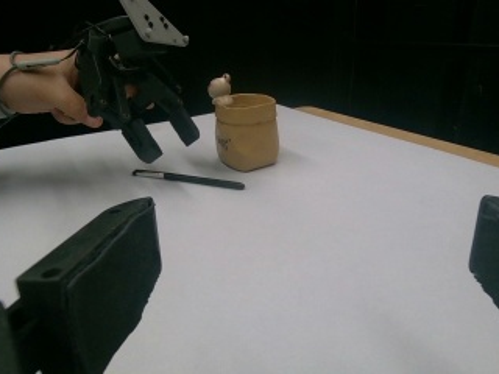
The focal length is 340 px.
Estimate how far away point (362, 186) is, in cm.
36.2
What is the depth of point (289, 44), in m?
1.29
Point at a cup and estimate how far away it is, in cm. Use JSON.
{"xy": [245, 112], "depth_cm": 37.2}
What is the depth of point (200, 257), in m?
0.26
